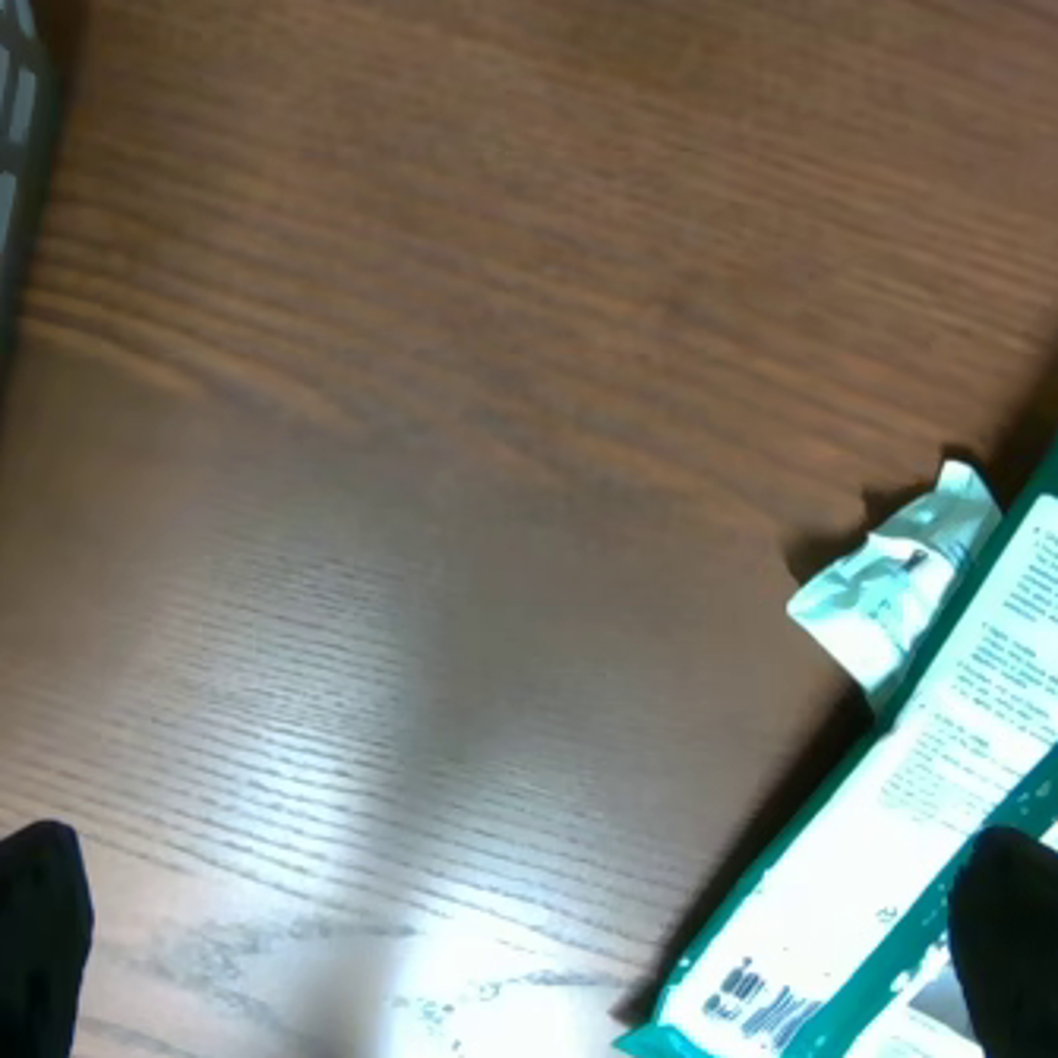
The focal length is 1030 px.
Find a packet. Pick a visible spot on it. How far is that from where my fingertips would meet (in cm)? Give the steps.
Where the fingertips would meet: at (499, 883), depth: about 9.5 cm
Packet: at (866, 607), depth: about 35.9 cm
Ahead = object depth - fingertip depth = 35.9 - 9.5 = 26.4 cm
Right of the fingertips: about 12.6 cm
Down from the fingertips: about -0.3 cm
Distance = sqrt(ahead^2 + right^2 + down^2) = sqrt(26.4^2 + 12.6^2 + (-0.3)^2) = 29.3 cm
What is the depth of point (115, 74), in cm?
35.1
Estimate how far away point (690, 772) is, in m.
0.39
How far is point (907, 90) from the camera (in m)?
0.36
